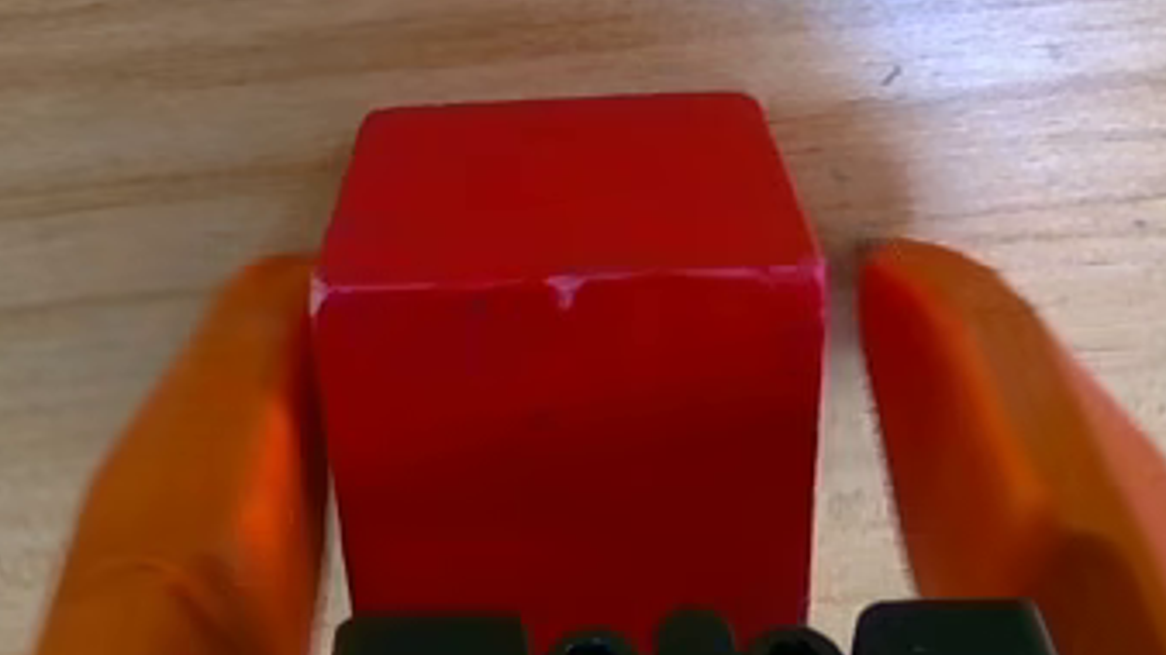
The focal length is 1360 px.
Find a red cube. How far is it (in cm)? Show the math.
Position in the image: (564, 384)
Edge pixels: (318, 390), (821, 364)
Span in pixels = sqrt((821 - 318)**2 + (390 - 364)**2) = 504 px
Real span ~ 3.9 cm
Depth = focal length * real span / span in pixels = 1360 * 3.9 / 504 = 10.5 cm
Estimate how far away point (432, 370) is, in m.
0.106
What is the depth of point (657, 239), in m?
0.108
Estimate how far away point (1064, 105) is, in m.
0.139
